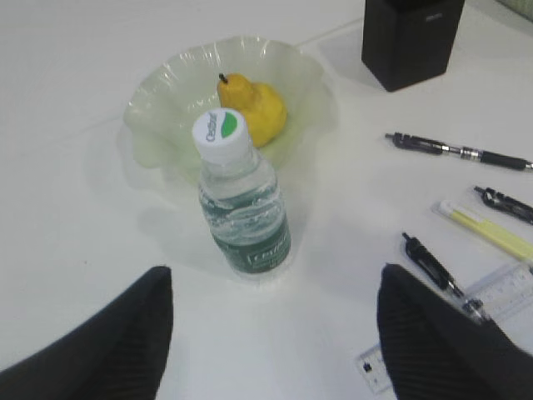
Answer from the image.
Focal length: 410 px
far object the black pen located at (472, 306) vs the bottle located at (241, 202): the black pen
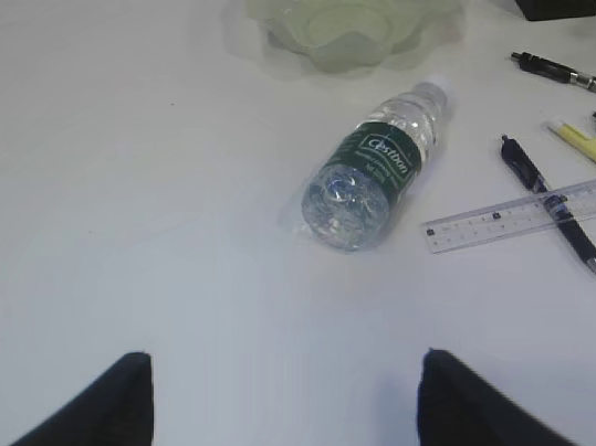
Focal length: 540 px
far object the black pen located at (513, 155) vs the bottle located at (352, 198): the black pen
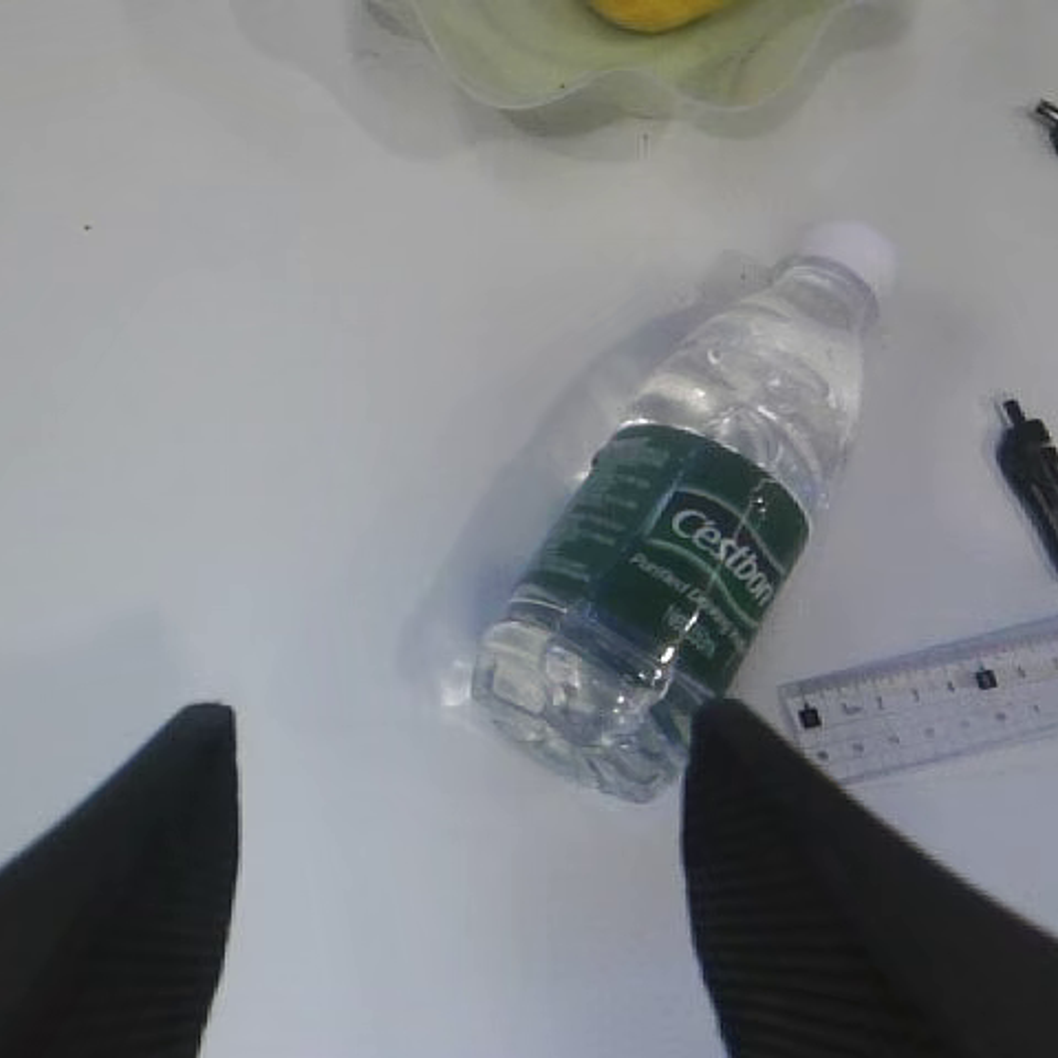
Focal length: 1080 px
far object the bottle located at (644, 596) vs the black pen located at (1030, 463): the black pen
